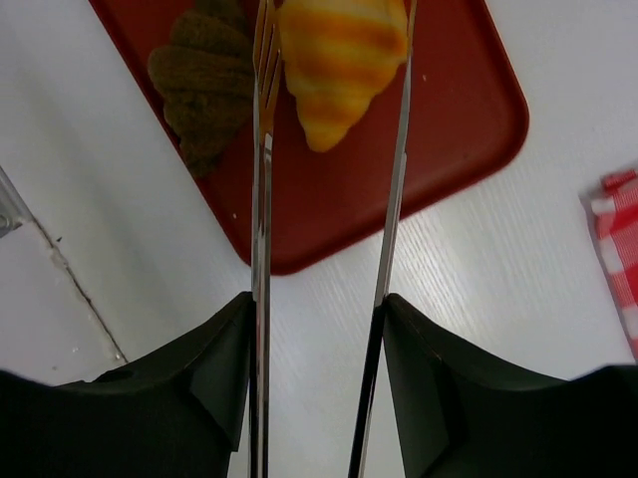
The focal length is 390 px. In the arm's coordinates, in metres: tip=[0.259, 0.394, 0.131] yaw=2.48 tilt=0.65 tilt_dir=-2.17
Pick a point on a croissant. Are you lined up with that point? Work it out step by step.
Croissant: pixel (344, 47)
Where the gripper would land if it went straight down: (330, 233)
Offset right in the picture ~ 0.010 m
Offset up in the picture ~ 0.114 m
Picture right, in the arm's axes = (cos(yaw), sin(yaw)) = (cos(2.48), sin(2.48)) = (-0.789, 0.614)
Picture up, in the arm's axes = (-sin(yaw), cos(yaw)) = (-0.614, -0.789)
Move = offset right * picture right + offset up * picture up = 0.010 * (-0.789, 0.614) + 0.114 * (-0.614, -0.789) = (-0.078, -0.084) m
New position = tip + move = (0.259, 0.394) + (-0.078, -0.084) = (0.181, 0.310) m
Distance to move = sqrt((-0.078)**2 + (-0.084)**2) = 0.115 m
Lined up (within 0.02 m)? 0.115 >= 0.02, so no
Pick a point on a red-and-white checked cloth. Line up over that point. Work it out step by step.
Red-and-white checked cloth: pixel (614, 209)
Where the gripper would land if it went straight down: (330, 233)
Offset right in the picture ~ 0.196 m
Offset up in the picture ~ 0.018 m
Picture right, in the arm's axes = (cos(yaw), sin(yaw)) = (cos(2.48), sin(2.48)) = (-0.789, 0.614)
Picture up, in the arm's axes = (-sin(yaw), cos(yaw)) = (-0.614, -0.789)
Move = offset right * picture right + offset up * picture up = 0.196 * (-0.789, 0.614) + 0.018 * (-0.614, -0.789) = (-0.166, 0.106) m
New position = tip + move = (0.259, 0.394) + (-0.166, 0.106) = (0.093, 0.500) m
Distance to move = sqrt((-0.166)**2 + 0.106**2) = 0.197 m
Lined up before the move (within 0.02 m)? 0.197 >= 0.02, so no
